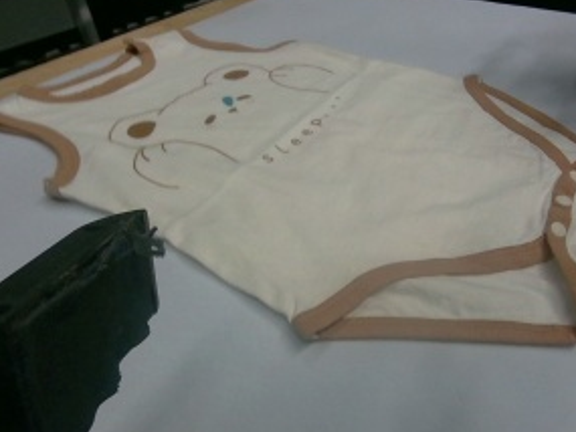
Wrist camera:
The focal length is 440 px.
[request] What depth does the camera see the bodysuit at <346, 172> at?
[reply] 28.1 cm.
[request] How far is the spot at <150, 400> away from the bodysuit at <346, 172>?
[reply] 17.0 cm.
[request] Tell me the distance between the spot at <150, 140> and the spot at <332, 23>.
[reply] 28.3 cm.
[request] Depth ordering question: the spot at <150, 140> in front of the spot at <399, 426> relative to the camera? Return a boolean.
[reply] False
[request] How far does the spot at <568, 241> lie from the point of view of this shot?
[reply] 21.8 cm.
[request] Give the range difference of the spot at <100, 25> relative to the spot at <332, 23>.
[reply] 150.8 cm.
